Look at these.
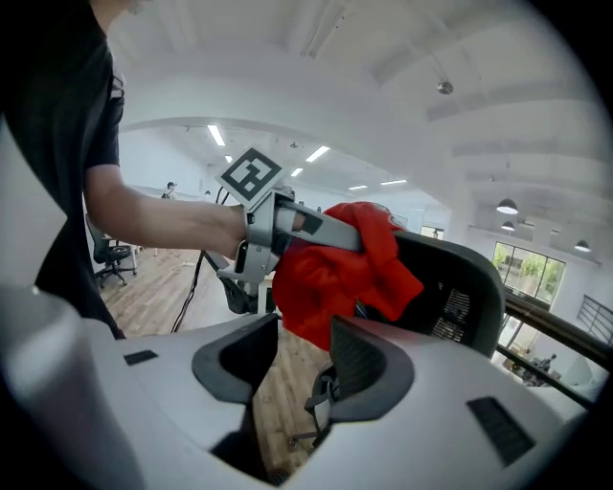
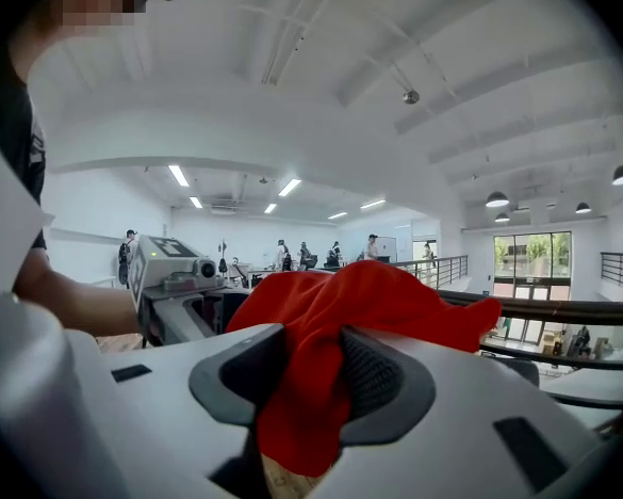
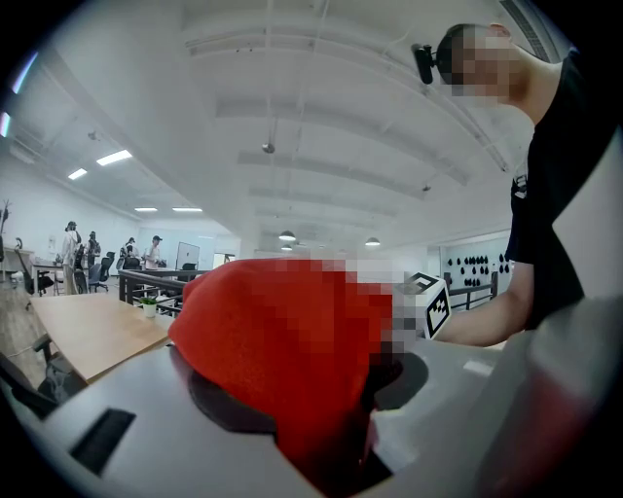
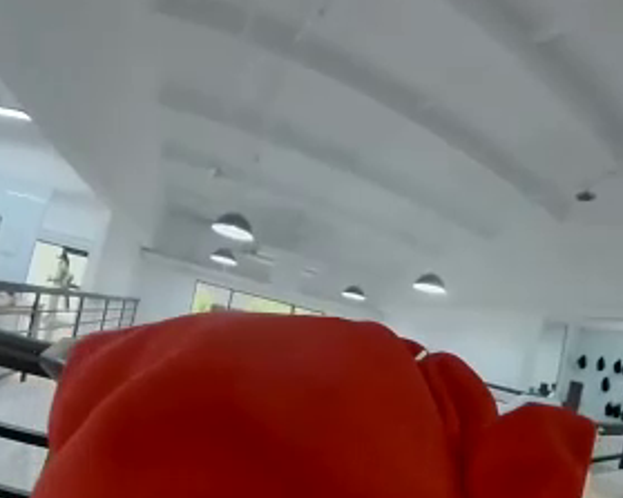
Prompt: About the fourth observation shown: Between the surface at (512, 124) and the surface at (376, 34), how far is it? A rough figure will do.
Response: Around 1.7 m, point to point.

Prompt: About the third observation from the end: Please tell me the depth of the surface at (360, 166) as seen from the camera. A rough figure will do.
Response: 2.4 m or so.

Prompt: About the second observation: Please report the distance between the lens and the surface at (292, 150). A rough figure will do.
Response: I'd estimate 1.8 m.

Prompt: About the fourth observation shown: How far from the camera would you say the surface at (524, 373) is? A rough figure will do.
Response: Around 4.6 m.

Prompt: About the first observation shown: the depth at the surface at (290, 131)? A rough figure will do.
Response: Around 1.6 m.

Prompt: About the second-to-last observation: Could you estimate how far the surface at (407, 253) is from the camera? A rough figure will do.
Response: Estimated at 5.0 m.

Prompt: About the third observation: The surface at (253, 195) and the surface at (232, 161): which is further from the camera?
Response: the surface at (253, 195)

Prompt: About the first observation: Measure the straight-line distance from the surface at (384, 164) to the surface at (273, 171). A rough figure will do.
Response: About 2.7 m.

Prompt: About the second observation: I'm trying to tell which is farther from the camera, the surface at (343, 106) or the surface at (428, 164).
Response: That would be the surface at (428, 164).

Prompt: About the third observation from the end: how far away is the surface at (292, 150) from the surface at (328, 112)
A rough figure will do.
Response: roughly 1.1 m

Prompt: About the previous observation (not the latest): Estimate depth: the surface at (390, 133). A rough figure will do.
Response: The depth is 2.1 m.

